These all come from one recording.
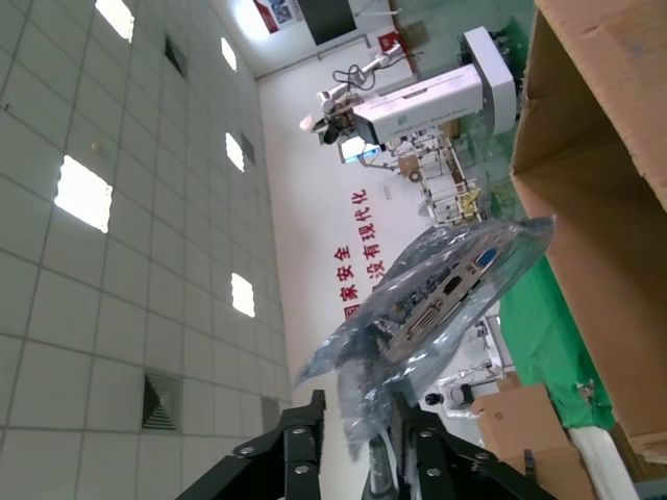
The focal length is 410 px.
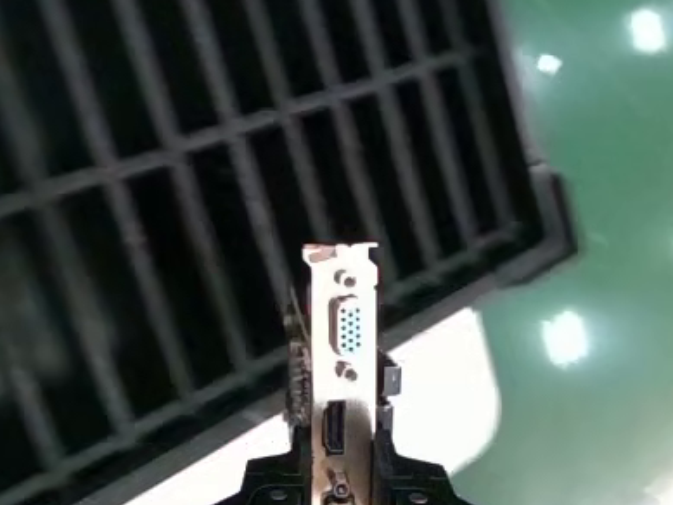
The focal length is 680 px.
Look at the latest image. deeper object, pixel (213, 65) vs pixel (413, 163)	Pixel (413, 163).
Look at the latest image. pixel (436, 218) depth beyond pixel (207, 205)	0.10 metres.
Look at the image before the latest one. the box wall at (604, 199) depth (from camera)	0.44 metres.
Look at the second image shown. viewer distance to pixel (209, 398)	0.42 metres.
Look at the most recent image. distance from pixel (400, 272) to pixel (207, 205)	0.16 metres.
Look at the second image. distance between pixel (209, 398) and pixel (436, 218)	0.21 metres.
